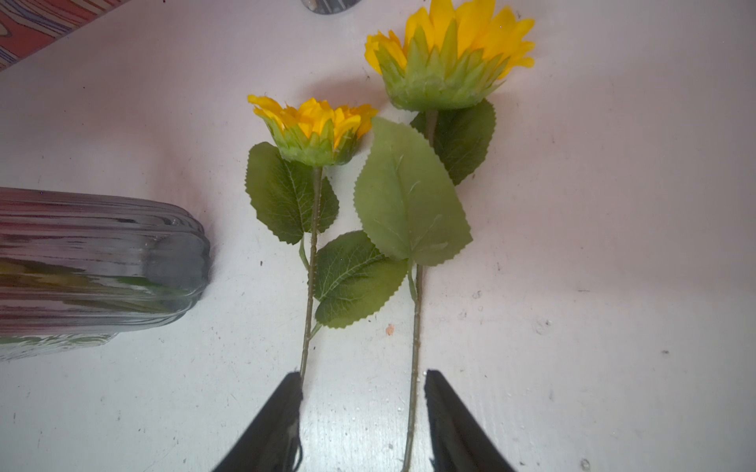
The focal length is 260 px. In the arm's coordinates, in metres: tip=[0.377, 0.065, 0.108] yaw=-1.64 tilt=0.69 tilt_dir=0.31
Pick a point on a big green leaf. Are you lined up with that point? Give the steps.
Big green leaf: pixel (358, 279)
Going straight down, the gripper lands at: (406, 335)
Gap right in the image ≈ -0.029 m
Gap up in the image ≈ 0.036 m
Image right, in the arm's axes = (cos(yaw), sin(yaw)) = (cos(-1.64), sin(-1.64)) = (-0.069, -0.998)
Image up, in the arm's axes = (-sin(yaw), cos(yaw)) = (0.998, -0.069)
Move = gap right · image right + gap up · image up = -0.029 · (-0.069, -0.998) + 0.036 · (0.998, -0.069) = (0.038, 0.026) m
New position = tip + move = (0.377, 0.065) + (0.038, 0.026) = (0.415, 0.091) m
Distance to move = √(0.038² + 0.026²) = 0.046 m
Lined up (within 0.02 m)? 0.046 ≥ 0.02, so no
